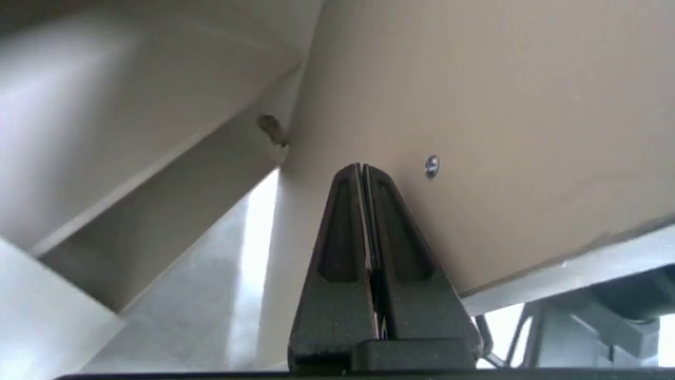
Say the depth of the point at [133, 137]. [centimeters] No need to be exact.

About 35 cm from the camera.

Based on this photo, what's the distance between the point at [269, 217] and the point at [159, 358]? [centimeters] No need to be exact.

The distance is about 34 cm.

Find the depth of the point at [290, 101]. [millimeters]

562 mm or so.

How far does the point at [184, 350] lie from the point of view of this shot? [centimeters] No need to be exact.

Roughly 62 cm.

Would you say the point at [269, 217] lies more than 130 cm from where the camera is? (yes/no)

no

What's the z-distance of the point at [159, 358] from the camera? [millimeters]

Its depth is about 604 mm.

